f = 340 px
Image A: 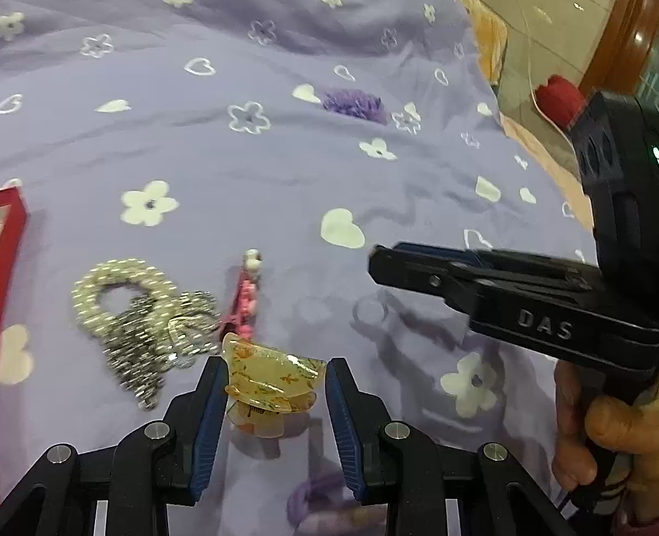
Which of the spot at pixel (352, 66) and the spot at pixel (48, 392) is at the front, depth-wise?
the spot at pixel (48, 392)

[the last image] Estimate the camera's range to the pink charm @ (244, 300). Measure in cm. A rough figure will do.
18 cm

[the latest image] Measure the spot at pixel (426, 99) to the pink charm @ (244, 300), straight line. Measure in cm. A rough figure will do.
58 cm

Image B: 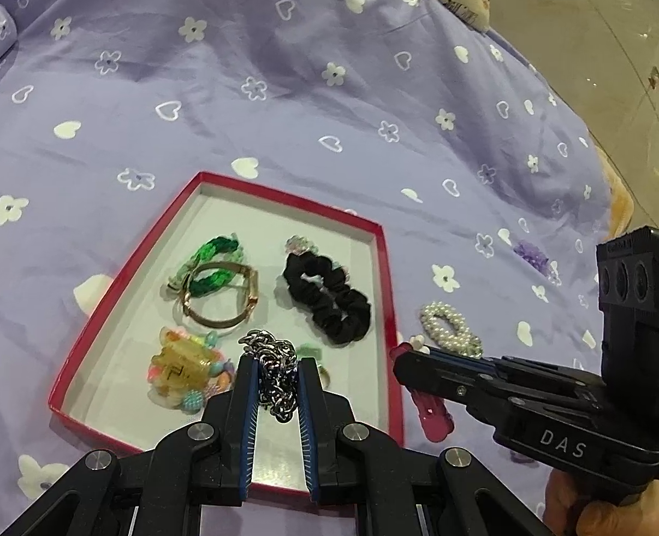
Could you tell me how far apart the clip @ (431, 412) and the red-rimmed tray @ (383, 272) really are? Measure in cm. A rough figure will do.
17 cm

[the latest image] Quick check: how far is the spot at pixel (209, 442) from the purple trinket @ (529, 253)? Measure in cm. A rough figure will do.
62 cm

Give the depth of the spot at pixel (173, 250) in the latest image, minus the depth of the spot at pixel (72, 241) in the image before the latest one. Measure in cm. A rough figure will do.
10 cm

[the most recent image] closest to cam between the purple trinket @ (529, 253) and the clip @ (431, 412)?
the clip

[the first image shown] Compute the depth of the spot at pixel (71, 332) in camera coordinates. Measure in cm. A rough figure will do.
14 cm

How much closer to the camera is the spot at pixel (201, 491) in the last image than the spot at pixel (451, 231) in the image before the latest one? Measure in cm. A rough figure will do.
24 cm

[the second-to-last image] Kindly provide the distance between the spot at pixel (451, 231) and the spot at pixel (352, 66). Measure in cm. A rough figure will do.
38 cm

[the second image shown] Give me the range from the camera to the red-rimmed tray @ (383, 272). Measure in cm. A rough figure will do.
32 cm

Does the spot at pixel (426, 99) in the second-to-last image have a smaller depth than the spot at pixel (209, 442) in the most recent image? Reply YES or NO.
NO

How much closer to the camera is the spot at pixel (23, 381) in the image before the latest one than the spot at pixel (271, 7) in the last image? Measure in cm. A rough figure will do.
29 cm

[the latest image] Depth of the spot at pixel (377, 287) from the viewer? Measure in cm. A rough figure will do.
32 cm

